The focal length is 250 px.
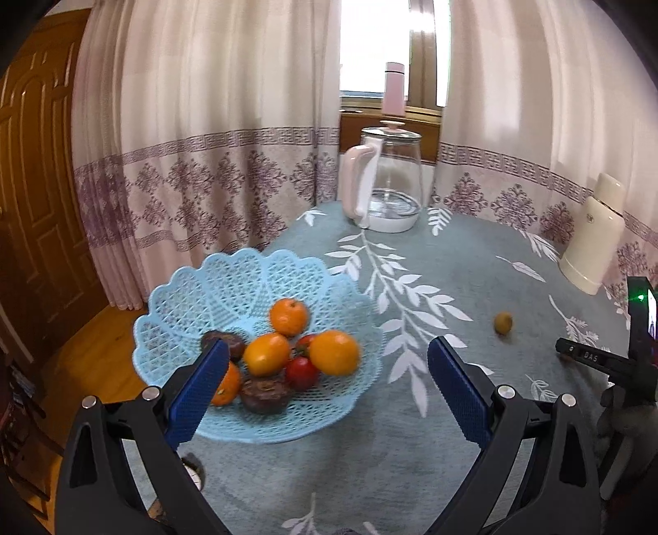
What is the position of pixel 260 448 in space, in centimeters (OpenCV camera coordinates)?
(-5.1, 13.8, 15.5)

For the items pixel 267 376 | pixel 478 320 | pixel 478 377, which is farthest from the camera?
pixel 478 320

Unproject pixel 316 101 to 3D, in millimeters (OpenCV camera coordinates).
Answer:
(-27, -436, 551)

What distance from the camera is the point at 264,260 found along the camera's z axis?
0.29 m

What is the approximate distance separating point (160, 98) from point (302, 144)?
608 millimetres

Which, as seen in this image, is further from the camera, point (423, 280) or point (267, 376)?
point (423, 280)

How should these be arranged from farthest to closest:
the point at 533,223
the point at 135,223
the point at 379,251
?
the point at 135,223, the point at 533,223, the point at 379,251

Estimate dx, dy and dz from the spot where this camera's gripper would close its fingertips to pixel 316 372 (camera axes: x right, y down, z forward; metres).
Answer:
(-0.008, 0.053, 0.074)

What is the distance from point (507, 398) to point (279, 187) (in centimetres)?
70.6

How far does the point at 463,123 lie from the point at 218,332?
0.63 meters

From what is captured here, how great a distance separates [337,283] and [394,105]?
563 millimetres

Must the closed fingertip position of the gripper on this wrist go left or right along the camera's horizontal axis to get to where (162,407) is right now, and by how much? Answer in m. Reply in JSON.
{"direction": "left", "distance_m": 0.053}

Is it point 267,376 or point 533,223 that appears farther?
point 533,223

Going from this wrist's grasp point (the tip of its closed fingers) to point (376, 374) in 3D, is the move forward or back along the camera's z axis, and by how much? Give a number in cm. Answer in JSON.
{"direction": "forward", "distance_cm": 3.8}

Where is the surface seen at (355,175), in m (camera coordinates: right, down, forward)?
(0.047, -0.154, 0.391)

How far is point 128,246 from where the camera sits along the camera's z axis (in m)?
1.04

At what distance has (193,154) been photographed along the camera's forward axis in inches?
24.85

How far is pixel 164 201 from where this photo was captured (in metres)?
0.89

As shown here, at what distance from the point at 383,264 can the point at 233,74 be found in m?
0.65

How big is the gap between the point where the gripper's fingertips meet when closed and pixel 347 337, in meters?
0.08

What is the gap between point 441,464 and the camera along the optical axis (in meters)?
0.14

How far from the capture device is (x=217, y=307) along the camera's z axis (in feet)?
0.85

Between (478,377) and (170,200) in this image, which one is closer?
(478,377)

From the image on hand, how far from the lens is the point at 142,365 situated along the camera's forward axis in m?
0.14

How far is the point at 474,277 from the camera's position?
0.35 m

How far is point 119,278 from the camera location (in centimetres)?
108.1

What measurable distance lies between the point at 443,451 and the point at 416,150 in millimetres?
459
